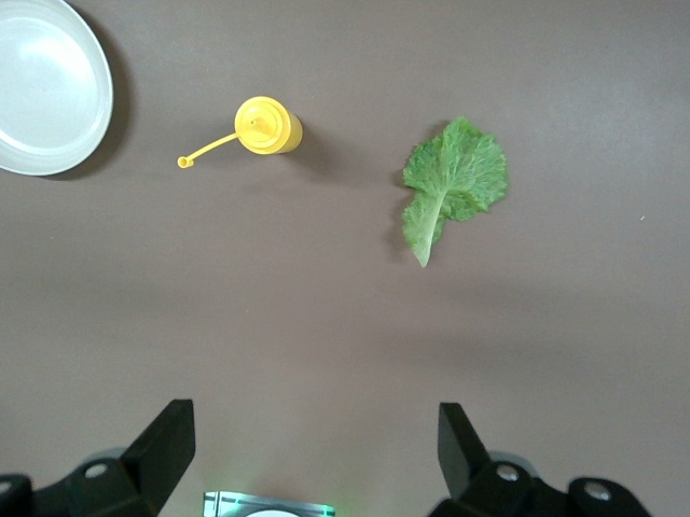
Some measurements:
Approaching the yellow squeeze bottle seen at 267,125 to sweep it apart from the green lettuce leaf: come at it from the right or left, in camera terms?
a. right b. left
=> a
The arm nudges the yellow squeeze bottle seen at 267,125 directly toward the green lettuce leaf. In which image direction does the yellow squeeze bottle seen at 267,125 move, right or left?
a. right b. left
=> a
